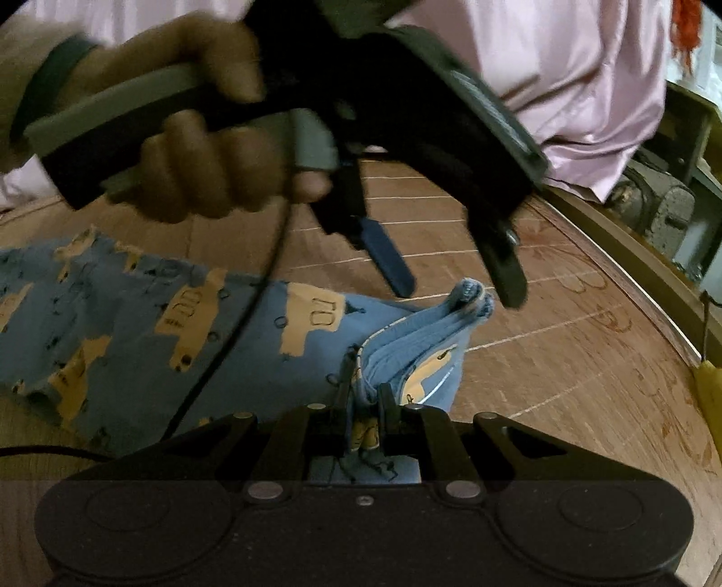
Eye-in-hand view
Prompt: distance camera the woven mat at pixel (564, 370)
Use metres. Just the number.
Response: 0.221

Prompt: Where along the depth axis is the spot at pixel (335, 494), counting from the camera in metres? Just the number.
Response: 0.055

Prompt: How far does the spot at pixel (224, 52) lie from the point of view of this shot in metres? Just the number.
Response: 0.086

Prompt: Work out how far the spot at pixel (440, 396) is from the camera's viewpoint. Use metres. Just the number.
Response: 0.160

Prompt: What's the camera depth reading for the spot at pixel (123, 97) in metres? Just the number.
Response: 0.083

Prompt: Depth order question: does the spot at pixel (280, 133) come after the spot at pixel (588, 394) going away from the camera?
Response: No.

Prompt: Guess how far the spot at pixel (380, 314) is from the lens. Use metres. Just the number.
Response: 0.229

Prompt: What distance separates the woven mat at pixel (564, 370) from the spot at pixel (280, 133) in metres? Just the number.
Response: 0.241

